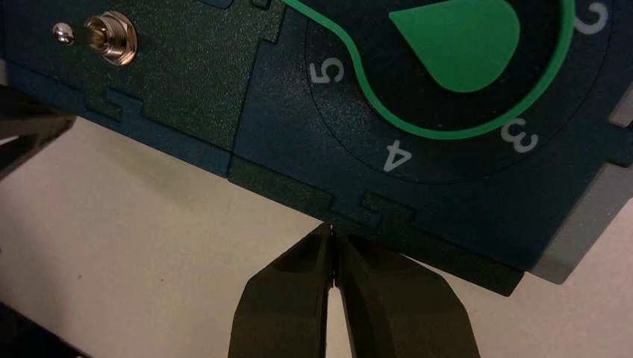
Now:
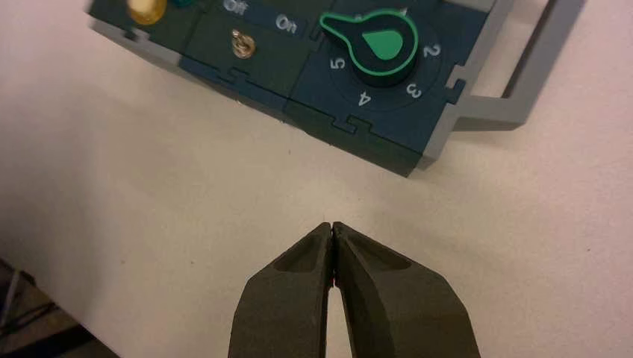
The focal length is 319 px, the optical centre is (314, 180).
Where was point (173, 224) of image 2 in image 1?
[125, 233]
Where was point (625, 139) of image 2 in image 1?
out of view
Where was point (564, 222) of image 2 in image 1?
out of view
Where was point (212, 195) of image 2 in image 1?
[165, 197]
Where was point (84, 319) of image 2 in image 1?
[62, 334]
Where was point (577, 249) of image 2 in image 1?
out of view
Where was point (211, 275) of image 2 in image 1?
[188, 295]
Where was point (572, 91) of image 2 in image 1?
out of view
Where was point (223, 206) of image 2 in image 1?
[184, 212]
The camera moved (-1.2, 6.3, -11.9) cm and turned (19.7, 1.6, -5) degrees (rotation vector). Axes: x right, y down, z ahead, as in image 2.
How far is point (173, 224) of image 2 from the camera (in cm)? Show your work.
Same point in image 1: (125, 233)
Lens distortion: small
Without the rotation = (125, 233) rotated by (-19.7, -1.6, 5) degrees = (79, 339)
Parallax in y = 339 - 224 = 115 px
Pixels from centre = 339 - 180 = 159 px
Depth = (focal length * move down - pixels from centre * move ahead) / parallax = (319 * 6.3 - 159 * (-11.9)) / 115 = (2009.7 - (-1892.1)) / 115 = 3901.8 / 115 = 33.9 cm
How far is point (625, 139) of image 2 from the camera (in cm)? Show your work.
Same point in image 1: out of view, so can't triangulate
Depth ≈ 25.0 cm
